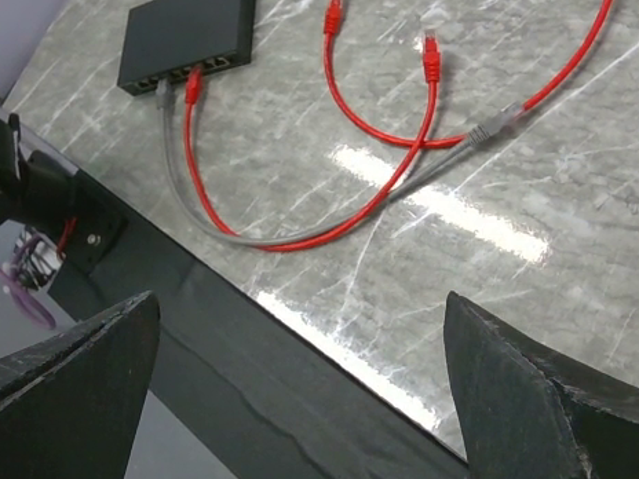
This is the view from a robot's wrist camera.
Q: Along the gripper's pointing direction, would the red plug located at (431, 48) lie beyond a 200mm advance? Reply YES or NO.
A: YES
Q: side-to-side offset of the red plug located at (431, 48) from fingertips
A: Just about 0.091m right.
